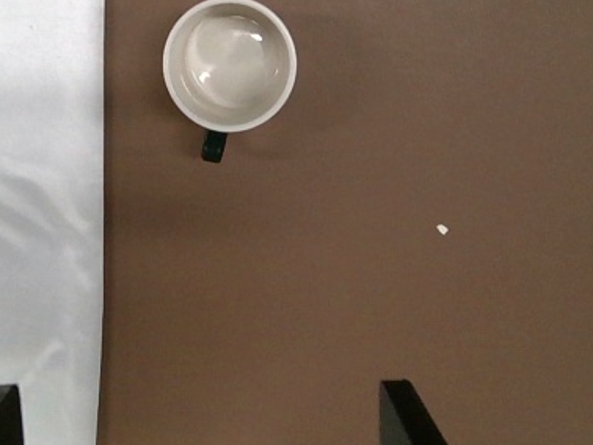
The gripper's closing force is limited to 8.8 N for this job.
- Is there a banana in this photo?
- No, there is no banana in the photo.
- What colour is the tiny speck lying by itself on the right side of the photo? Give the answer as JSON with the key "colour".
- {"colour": "white"}
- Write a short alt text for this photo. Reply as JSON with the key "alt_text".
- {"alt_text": "Top-down view of a mug with a dark handle on a brown surface, with white material along the left side"}
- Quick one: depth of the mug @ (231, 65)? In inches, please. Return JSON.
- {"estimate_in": 19.7}
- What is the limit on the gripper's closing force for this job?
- The gripper's closing force is limited to 8.8 N.
